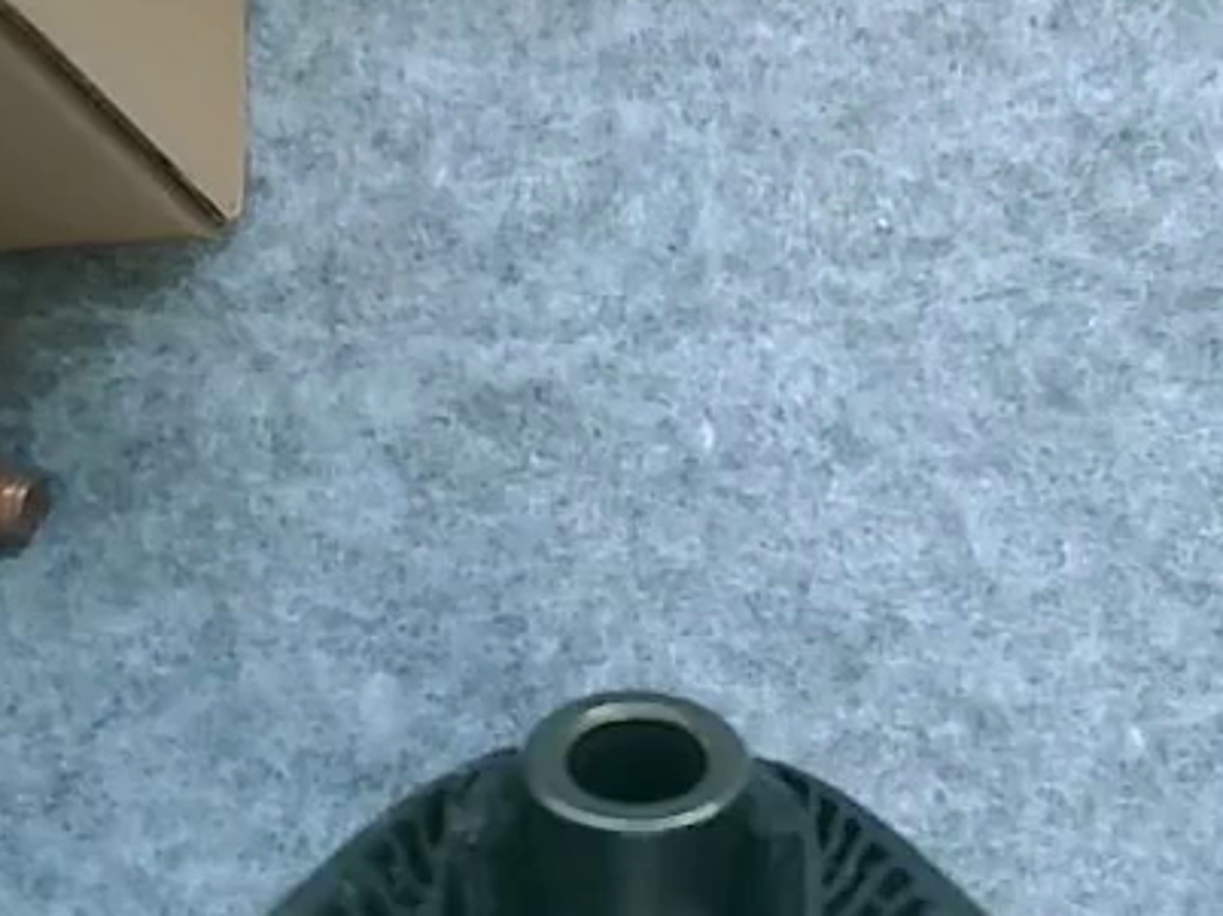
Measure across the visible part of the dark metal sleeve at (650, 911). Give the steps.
Physical size ~ 1.5 cm
Opposite edges: (533, 911), (725, 911)
Size in pixels = 725 - 533 = 192 px
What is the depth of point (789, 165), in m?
0.17
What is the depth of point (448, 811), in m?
0.11
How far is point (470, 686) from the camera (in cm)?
16.3
